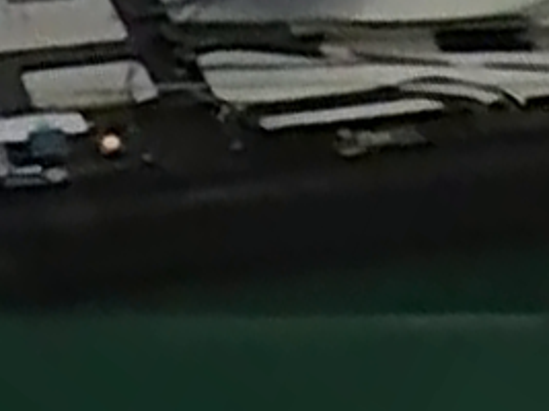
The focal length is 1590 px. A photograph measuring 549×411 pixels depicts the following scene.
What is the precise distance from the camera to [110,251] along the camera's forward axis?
0.353 meters

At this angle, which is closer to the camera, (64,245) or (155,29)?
(64,245)

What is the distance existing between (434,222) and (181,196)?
0.194 feet

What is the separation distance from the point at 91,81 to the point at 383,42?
8.1 centimetres

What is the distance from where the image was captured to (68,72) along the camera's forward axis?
407 millimetres

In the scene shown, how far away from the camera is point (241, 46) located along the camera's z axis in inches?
16.69

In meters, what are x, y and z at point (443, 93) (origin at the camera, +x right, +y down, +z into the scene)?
(0.042, -0.028, 0.403)

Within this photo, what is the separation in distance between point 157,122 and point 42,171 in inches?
1.45

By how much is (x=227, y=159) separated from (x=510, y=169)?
0.067m

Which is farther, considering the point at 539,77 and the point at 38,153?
the point at 539,77

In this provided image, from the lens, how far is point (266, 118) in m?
0.389

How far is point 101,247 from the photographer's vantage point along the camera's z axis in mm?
353

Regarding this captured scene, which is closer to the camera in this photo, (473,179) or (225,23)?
(473,179)

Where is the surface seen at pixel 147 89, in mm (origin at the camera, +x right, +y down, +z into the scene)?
(-32, -29, 399)

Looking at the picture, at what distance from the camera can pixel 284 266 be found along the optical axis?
36.2 centimetres

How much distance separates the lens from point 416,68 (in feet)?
1.373

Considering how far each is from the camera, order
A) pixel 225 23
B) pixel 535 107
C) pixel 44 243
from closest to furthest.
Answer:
1. pixel 44 243
2. pixel 535 107
3. pixel 225 23

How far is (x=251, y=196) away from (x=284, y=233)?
1.1cm

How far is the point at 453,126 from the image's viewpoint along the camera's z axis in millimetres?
385

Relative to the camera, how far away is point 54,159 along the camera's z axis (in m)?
0.364

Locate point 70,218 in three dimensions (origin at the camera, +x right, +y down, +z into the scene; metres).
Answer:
(-0.046, 0.003, 0.356)

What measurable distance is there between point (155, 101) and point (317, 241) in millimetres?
59

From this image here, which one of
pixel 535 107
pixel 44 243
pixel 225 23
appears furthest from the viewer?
pixel 225 23
